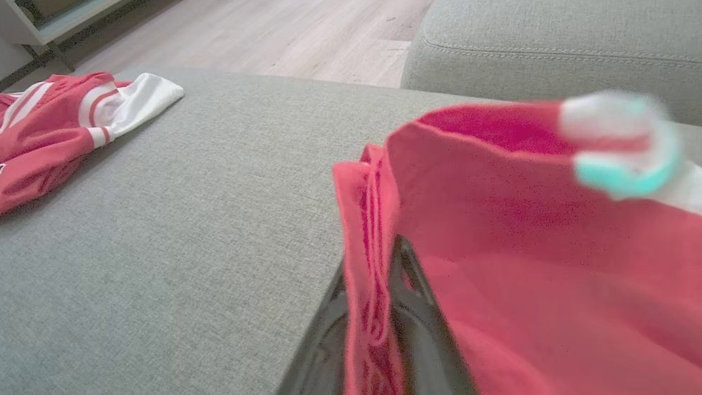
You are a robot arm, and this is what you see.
[request] What depth does the camera see point <267, 369> at? Tell me briefly.
[reply] 160 millimetres, roughly.
[request] does the camera sit more than 500 millimetres from point <292, 122>
Yes or no?
[reply] No.
[request] Checking: how far is point <45, 309> from my camera right now? Answer in a sentence.
[reply] Point <45, 309> sits about 223 millimetres away.
[request] Checking: how far is point <613, 48> from my camera right now? Tell me briefly.
[reply] 345 millimetres.
